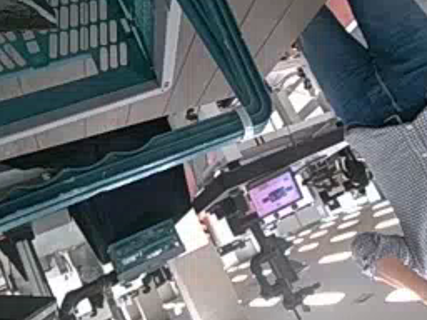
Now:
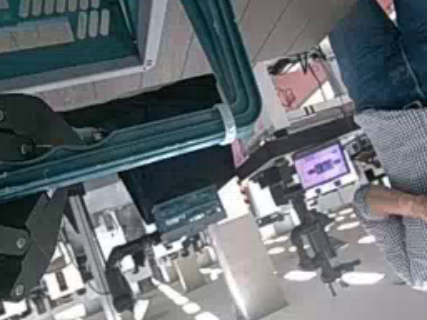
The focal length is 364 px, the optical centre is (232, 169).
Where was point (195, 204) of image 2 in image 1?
[152, 240]
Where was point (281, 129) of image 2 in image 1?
[233, 160]
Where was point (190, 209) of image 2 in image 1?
[147, 246]
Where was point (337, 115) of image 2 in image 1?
[287, 144]
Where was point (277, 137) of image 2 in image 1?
[230, 168]
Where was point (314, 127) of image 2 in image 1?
[266, 156]
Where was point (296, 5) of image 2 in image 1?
hidden
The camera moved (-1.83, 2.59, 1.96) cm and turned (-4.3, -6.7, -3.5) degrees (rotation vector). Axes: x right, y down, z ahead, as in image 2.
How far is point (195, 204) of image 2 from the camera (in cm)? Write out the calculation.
In image 1: (152, 240)
Lens distortion: small
Without the rotation = (152, 240) rotated by (4.3, 6.7, 3.5) degrees = (193, 207)
Shift in y = 207 - 204 = 3 px, too small to triangulate
Estimated depth ≈ 246.6 cm
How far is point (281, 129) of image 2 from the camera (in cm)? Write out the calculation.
In image 1: (233, 160)
Lens distortion: small
Without the rotation = (233, 160) rotated by (4.3, 6.7, 3.5) degrees = (277, 134)
Shift in y = 134 - 129 = 5 px, too small to triangulate
Estimated depth ≈ 199.6 cm
